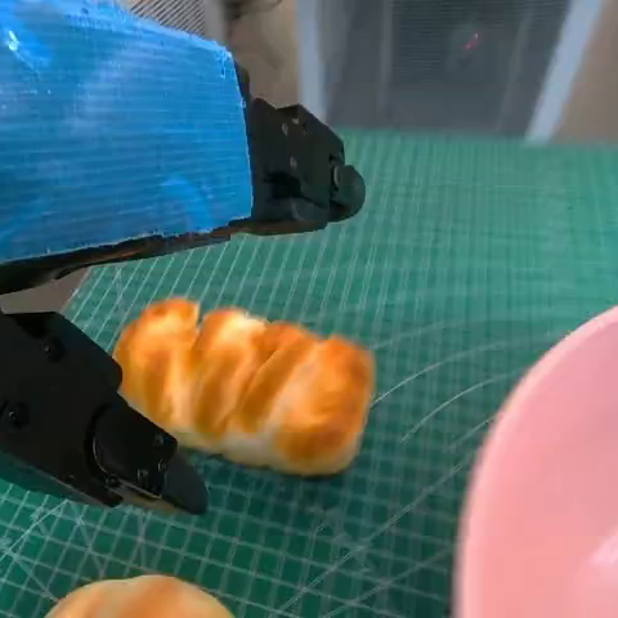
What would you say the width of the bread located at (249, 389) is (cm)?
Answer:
5.8 cm
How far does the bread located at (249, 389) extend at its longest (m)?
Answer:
That's around 0.106 m.
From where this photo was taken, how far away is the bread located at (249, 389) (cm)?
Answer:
Roughly 19.2 cm.
